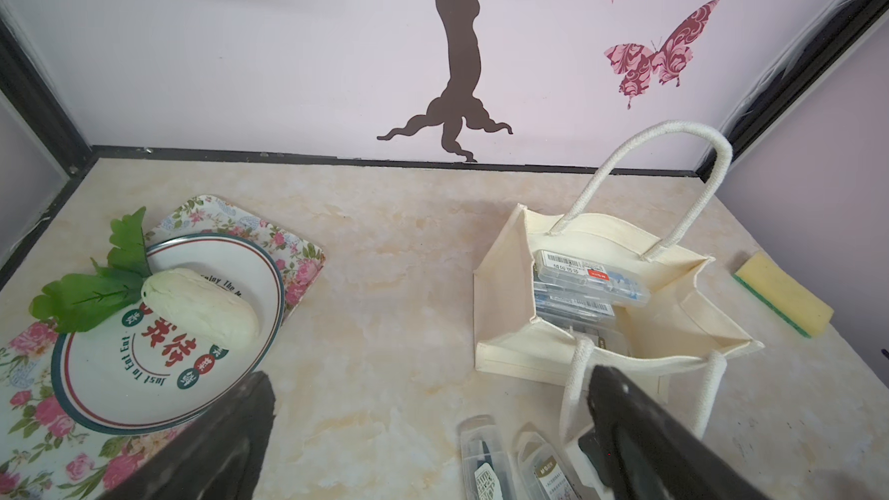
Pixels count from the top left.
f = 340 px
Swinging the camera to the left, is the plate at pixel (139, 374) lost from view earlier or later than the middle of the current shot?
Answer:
later
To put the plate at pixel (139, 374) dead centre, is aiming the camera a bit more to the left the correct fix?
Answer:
yes
